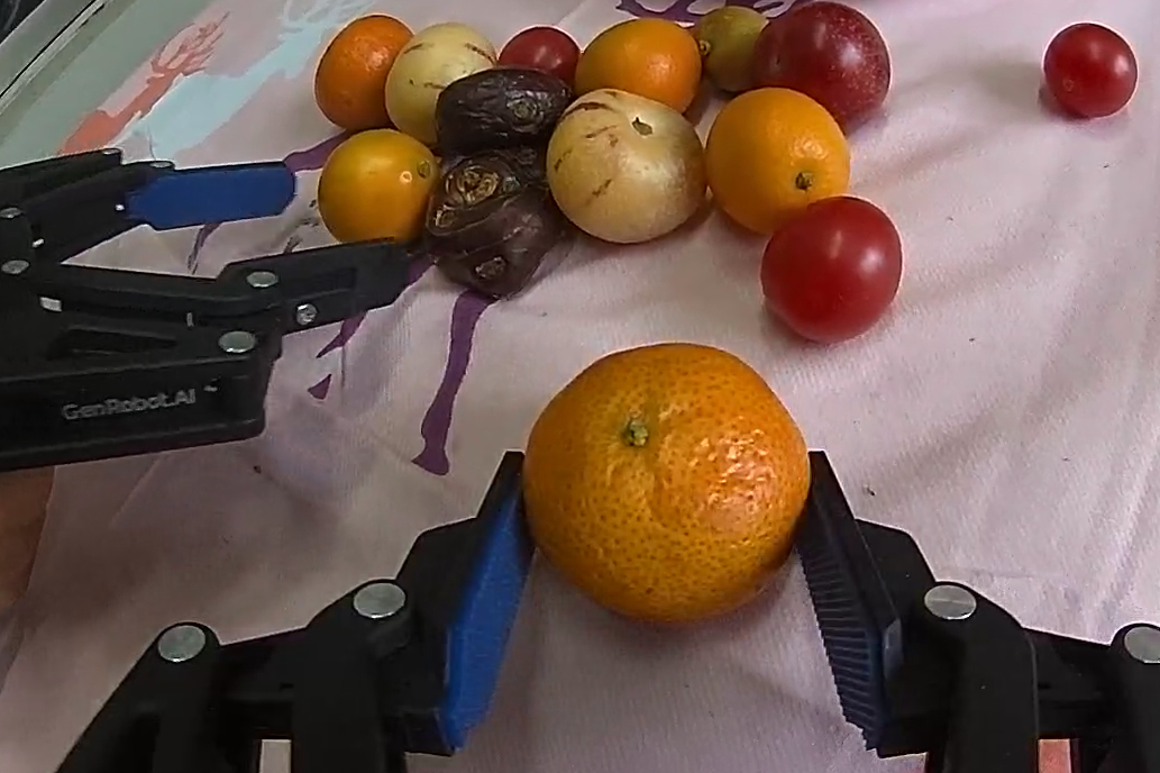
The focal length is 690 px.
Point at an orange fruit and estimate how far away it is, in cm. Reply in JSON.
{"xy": [666, 470], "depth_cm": 9.5}
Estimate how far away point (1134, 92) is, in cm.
17.8
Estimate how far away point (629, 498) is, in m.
0.094
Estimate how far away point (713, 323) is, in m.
0.160
